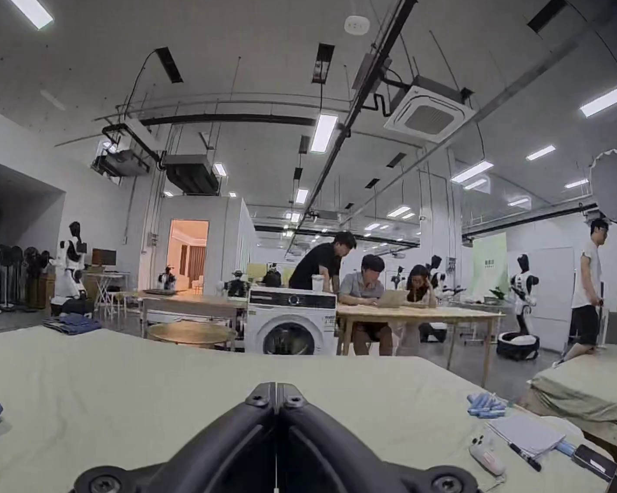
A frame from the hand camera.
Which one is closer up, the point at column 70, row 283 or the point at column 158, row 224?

the point at column 70, row 283

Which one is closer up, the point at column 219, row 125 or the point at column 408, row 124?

the point at column 408, row 124

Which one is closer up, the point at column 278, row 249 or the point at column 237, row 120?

the point at column 237, row 120

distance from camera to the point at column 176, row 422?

0.40 m

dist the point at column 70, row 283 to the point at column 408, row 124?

5.61 m

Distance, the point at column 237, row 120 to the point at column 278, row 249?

5.50 m

